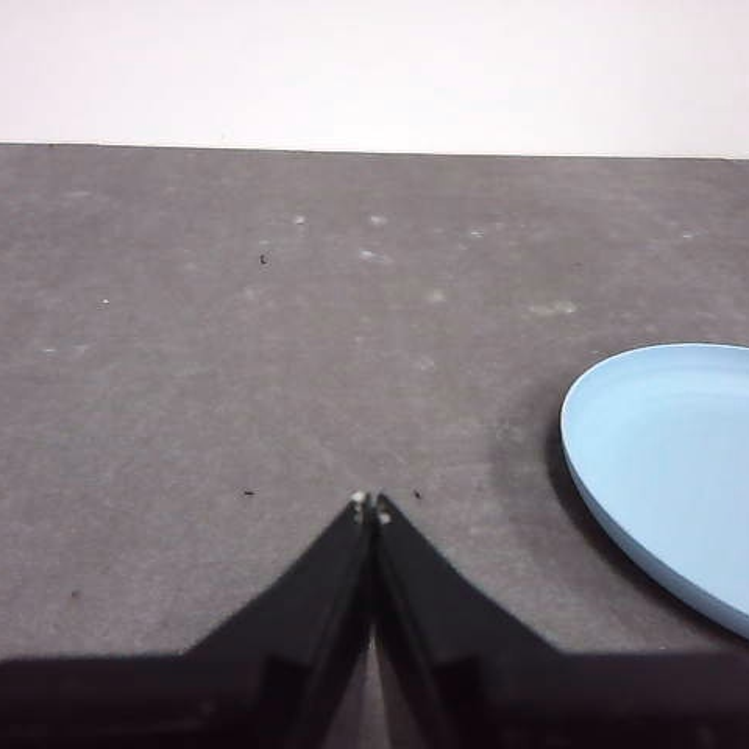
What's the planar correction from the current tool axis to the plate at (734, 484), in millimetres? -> 163 right; 86 down
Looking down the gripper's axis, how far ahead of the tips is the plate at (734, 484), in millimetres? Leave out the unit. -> 168
